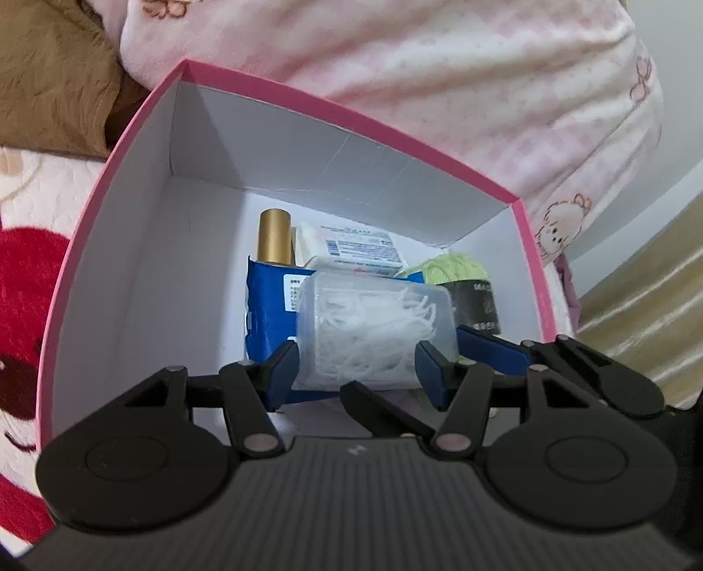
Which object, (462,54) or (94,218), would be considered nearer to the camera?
(94,218)

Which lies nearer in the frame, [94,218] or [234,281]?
[94,218]

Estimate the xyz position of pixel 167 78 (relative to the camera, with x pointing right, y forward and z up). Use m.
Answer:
(-0.105, 0.136, 0.111)

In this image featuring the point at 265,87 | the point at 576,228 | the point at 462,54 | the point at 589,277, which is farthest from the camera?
the point at 589,277

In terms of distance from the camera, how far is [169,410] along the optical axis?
0.216ft

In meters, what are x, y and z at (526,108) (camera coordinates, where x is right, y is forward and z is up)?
(0.177, 0.276, 0.177)

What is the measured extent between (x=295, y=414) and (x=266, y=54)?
0.845 ft

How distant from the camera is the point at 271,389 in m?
0.098

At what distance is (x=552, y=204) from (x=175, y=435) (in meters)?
0.449

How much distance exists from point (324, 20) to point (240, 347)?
0.243 metres

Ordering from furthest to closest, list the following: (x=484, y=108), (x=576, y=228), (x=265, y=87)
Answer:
(x=576, y=228), (x=484, y=108), (x=265, y=87)

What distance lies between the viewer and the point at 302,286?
0.595 ft

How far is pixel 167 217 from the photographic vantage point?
0.221 m

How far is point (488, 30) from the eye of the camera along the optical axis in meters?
0.210

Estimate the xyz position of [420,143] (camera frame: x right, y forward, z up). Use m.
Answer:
(0.047, 0.223, 0.098)

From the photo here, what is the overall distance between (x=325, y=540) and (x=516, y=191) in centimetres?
38.1

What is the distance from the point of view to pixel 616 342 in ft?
2.108

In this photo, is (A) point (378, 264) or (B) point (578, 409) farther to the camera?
(A) point (378, 264)

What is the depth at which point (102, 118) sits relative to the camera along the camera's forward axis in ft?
0.517

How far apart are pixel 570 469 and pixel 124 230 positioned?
0.691ft

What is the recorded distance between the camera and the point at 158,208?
219 millimetres

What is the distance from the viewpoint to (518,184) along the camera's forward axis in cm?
33.1

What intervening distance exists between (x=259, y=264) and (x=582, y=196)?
42.1 centimetres
